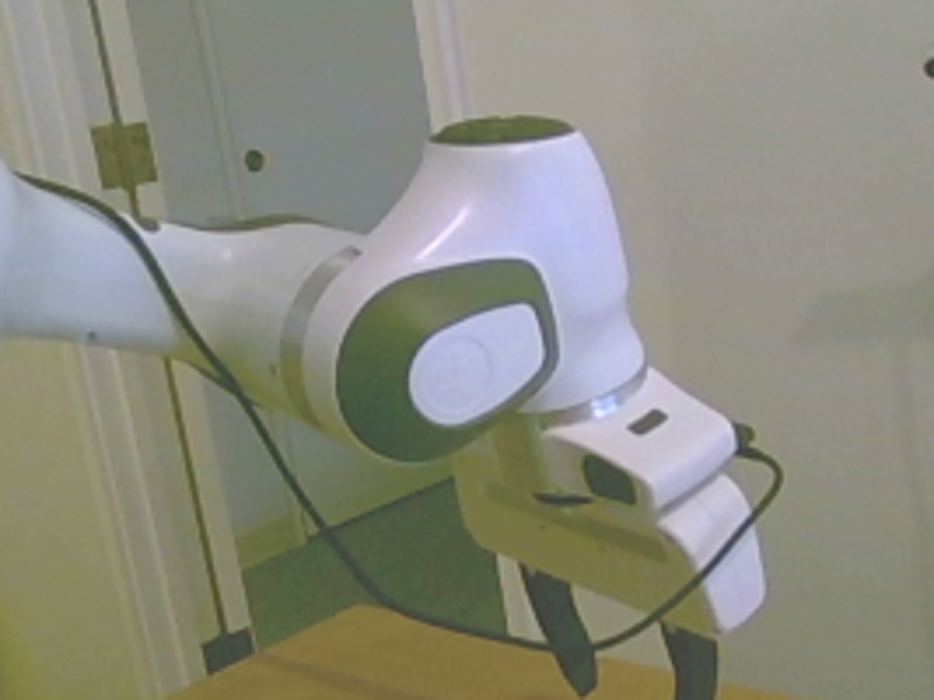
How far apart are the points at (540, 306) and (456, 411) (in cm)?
6.0
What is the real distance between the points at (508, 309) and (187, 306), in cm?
15.8
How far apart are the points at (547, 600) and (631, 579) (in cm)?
9.9
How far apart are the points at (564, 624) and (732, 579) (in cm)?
15.8
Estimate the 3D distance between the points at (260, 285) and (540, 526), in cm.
20.5
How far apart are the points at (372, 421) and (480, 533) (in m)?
0.22
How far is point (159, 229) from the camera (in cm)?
62.9
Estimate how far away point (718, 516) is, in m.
0.66
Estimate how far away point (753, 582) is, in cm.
67.7
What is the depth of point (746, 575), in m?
0.67
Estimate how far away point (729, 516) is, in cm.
66.3
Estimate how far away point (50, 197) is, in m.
0.58
